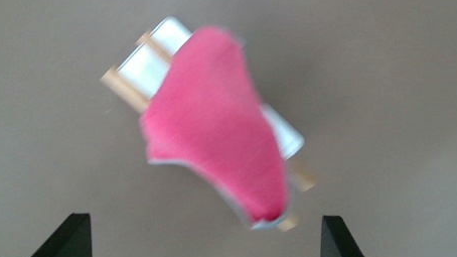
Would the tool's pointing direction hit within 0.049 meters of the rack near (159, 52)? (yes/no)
no

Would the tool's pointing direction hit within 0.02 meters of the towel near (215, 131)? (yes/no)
yes

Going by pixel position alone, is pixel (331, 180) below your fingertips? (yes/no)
no

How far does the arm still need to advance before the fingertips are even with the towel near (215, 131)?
about 0.18 meters

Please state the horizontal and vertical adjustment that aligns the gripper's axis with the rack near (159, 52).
left by 0.09 meters, up by 0.06 meters

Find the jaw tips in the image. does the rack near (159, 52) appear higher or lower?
higher

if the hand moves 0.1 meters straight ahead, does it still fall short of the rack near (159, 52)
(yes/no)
yes

